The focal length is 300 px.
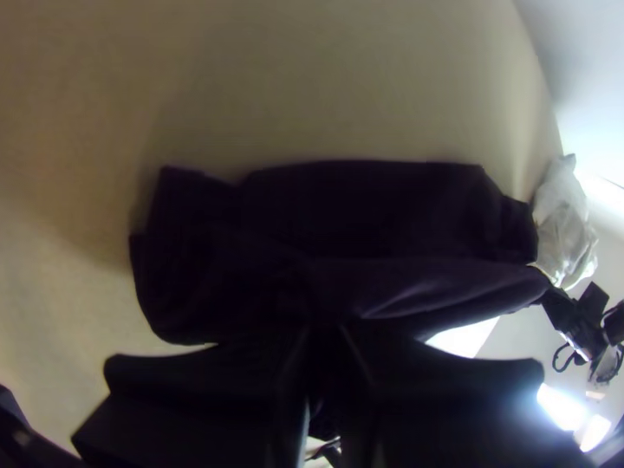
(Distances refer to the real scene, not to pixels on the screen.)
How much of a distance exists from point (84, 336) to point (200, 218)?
0.372 ft

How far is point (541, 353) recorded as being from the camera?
1.29 meters

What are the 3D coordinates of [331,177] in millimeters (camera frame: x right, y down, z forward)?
(12, -36, 184)

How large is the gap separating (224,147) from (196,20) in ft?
0.23

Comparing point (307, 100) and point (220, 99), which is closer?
point (220, 99)

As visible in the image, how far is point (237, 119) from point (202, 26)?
0.05m

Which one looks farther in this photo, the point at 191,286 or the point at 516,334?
the point at 516,334

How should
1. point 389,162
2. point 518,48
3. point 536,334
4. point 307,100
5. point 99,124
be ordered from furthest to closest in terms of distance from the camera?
point 536,334
point 518,48
point 389,162
point 307,100
point 99,124

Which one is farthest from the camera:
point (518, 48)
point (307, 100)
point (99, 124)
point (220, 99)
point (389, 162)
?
point (518, 48)

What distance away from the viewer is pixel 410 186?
0.21 metres

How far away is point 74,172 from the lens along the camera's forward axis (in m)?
0.11

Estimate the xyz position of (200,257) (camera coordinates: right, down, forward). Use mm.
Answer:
(-53, 11, 136)

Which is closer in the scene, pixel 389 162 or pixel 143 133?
pixel 143 133

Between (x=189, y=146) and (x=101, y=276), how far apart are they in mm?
87

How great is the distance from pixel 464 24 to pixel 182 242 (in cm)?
28.7

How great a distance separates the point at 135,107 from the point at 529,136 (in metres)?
0.51

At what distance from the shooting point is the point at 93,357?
14.7 cm

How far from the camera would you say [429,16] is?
0.17 metres

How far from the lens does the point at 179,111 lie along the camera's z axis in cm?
12.6

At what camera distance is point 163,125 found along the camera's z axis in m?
0.12

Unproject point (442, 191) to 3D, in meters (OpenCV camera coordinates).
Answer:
(0.106, -0.035, 0.226)

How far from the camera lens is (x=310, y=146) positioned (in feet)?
0.58

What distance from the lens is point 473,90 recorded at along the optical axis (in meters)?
0.24
